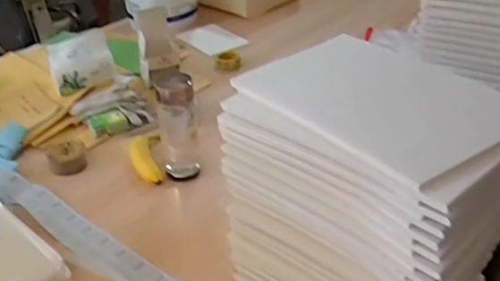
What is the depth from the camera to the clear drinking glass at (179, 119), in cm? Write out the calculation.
Edge pixels: (171, 73), (186, 179)
Actual span across the line of sight ≈ 18.7 cm
Span in pixels = √((186 - 171)² + (179 - 73)²) = 107 px
Focal length ≈ 510 px
Depth = focal length × actual span / span in pixels = 510 × 18.7 / 107 = 89.1 cm
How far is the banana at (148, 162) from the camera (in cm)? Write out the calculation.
Edge pixels: (138, 135), (156, 184)
Actual span across the line of sight ≈ 9.7 cm
Span in pixels = √((156 - 138)² + (184 - 135)²) = 52 px
Depth = focal length × actual span / span in pixels = 510 × 9.7 / 52 = 95.1 cm
